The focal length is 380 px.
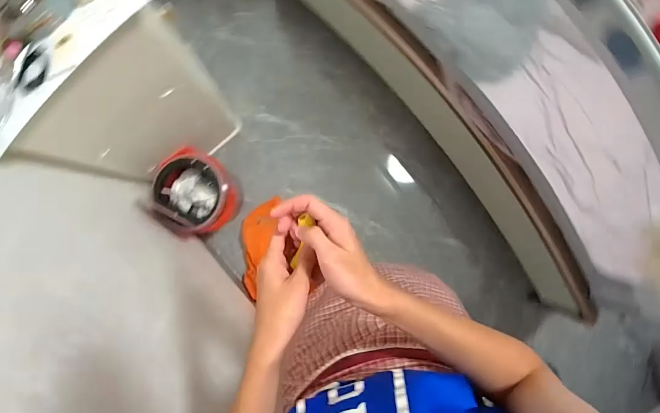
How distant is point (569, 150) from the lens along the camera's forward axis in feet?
3.01

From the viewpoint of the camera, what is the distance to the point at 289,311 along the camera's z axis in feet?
1.22

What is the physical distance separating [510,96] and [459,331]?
772 mm

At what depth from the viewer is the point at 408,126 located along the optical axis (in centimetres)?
141.0

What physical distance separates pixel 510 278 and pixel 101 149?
1540 mm

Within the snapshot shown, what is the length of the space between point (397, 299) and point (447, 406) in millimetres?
118

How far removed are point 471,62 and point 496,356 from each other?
30.76 inches

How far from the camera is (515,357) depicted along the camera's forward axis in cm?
35.6

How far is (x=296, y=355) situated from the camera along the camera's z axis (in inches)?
25.14

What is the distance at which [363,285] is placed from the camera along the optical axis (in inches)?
14.20

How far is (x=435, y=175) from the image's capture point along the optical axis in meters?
1.42

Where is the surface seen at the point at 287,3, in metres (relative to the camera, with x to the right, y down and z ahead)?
(-0.163, -0.897, 1.501)

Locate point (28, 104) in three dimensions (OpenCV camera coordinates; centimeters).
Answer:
(-52.6, -19.8, 50.5)

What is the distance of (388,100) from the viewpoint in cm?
141.1

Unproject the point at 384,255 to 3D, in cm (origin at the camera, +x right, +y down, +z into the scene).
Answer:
(19.9, 17.5, 137.7)

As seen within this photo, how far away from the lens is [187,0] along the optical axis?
143.2 centimetres
